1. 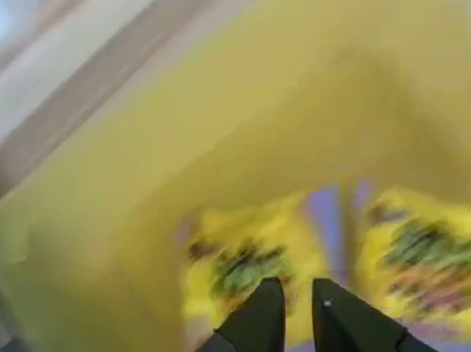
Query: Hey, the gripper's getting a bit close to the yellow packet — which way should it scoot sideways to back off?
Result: Left
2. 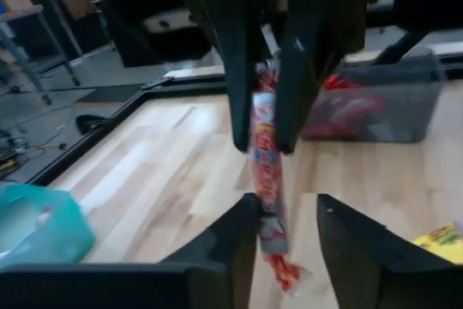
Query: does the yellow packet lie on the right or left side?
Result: Right
